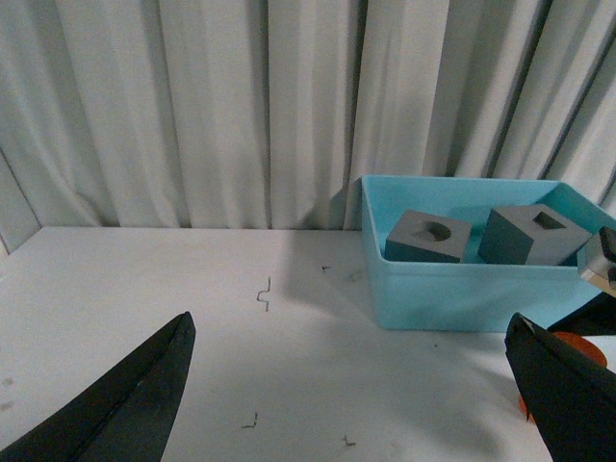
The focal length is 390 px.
To bring the tool in line with the box @ (452, 299), nudge it right.
The gripper's remaining advance to be level with the box @ (452, 299) is 259 mm.
